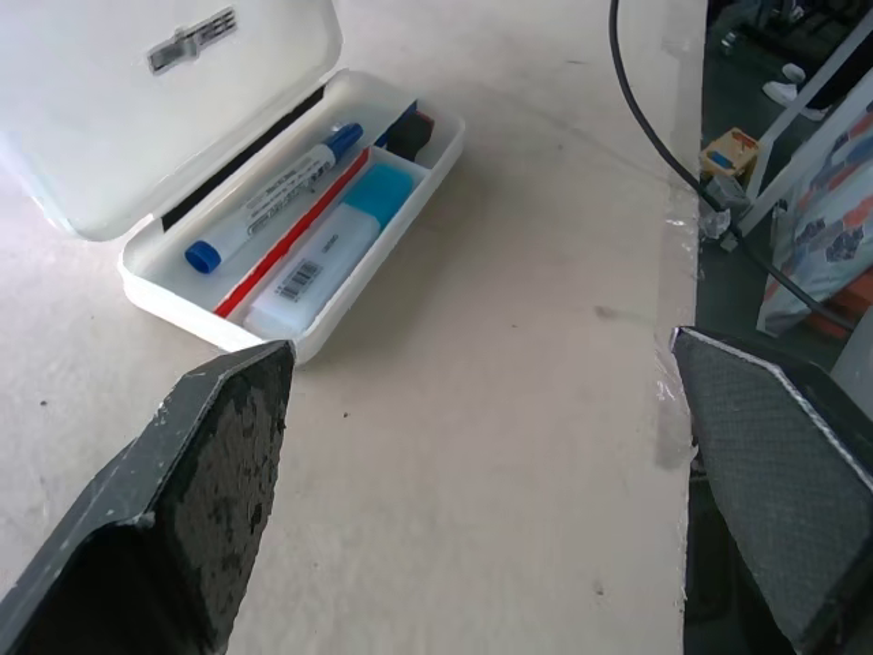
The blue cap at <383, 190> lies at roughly 10.8 in from the camera.
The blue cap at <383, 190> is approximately 1.0 in in width.
